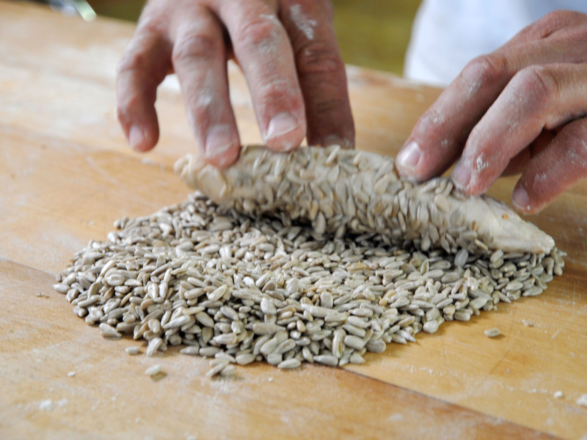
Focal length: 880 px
Q: Depth of the pile of sunflower seed from the viewer in centimetres?
A: 35.4cm.
Q: camera to the spot at x=60, y=281 distance pls
(Unit: centimetres)
A: 36.6cm.
Q: nearer the camera? the spot at x=275, y=252 or the spot at x=151, y=353
A: The spot at x=151, y=353.
Q: Let me know the depth of the spot at x=204, y=293. (Unit: centimetres)
A: 34.1cm.
Q: How far off is the pile of sunflower seed @ x=282, y=287 from the spot at x=60, y=281 in centimetres?
A: 9.4cm.
Q: How long would a straight line from the spot at x=151, y=353 to the spot at x=275, y=252 be in centimetres?
A: 7.8cm.
